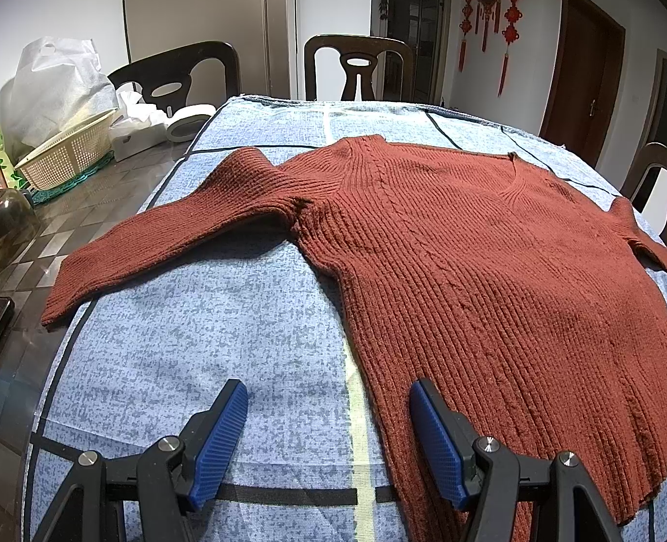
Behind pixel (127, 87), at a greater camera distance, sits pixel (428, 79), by 2.430 m.
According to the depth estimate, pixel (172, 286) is 0.157 m from the camera.
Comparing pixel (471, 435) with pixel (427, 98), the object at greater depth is pixel (427, 98).
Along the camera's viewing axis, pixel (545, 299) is 0.139 m out.
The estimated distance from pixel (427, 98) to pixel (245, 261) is 3.837 m.
